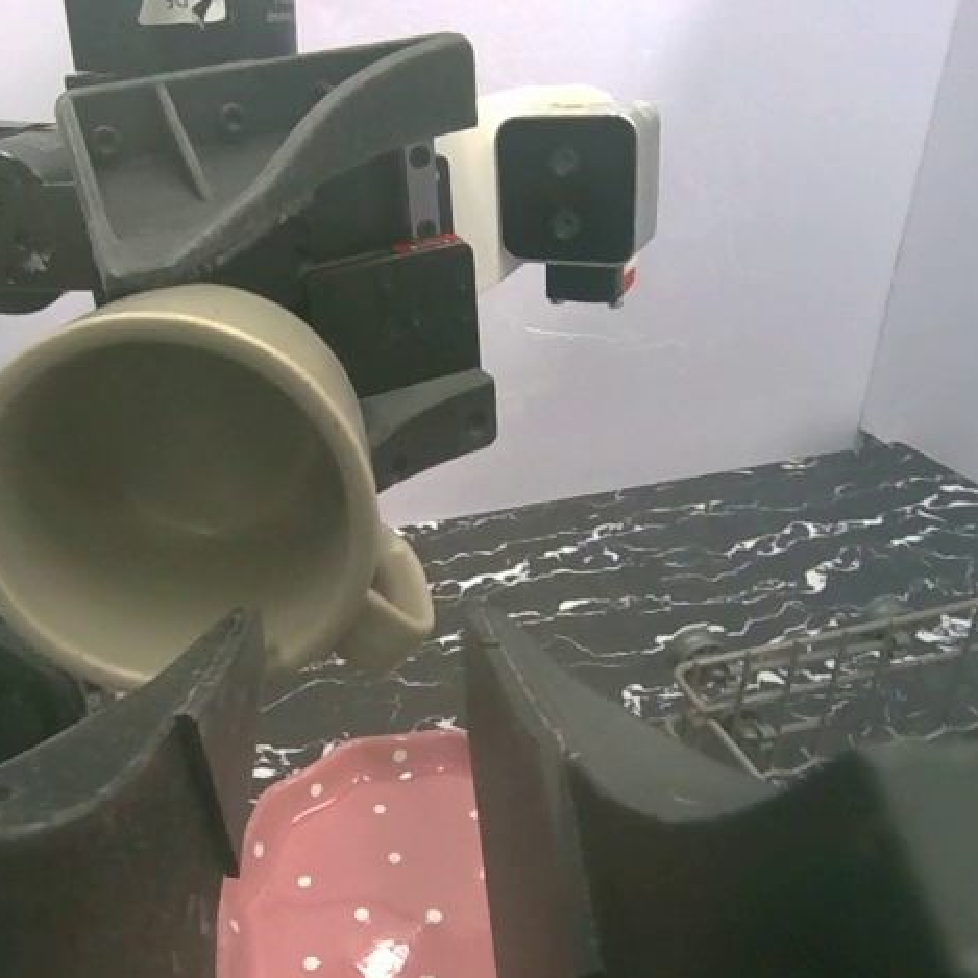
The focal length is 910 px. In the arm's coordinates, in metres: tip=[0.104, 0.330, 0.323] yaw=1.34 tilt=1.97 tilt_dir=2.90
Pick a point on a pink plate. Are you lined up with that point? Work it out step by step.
Pink plate: pixel (386, 895)
Going straight down, the gripper lands at: (327, 617)
Gap right in the picture: about 0.008 m
Gap up in the picture: about 0.152 m (as if seen from straight overhead; perspective puts the point's pixel below the landing spot)
Picture right, in the arm's axes = (cos(yaw), sin(yaw)) = (cos(1.34), sin(1.34)) = (0.229, 0.973)
Picture up, in the arm's axes = (-sin(yaw), cos(yaw)) = (-0.973, 0.229)
Move = gap right * picture right + gap up * picture up = 0.008 * (0.229, 0.973) + 0.152 * (-0.973, 0.229) = (-0.146, 0.043) m
Goal = tip + move = (0.104, 0.330) + (-0.146, 0.043) = (-0.042, 0.373) m
Length of the move = sqrt((-0.146)^2 + 0.043^2) = 0.152 m
Lined up (within 0.02 m)? 0.152 >= 0.02, so no
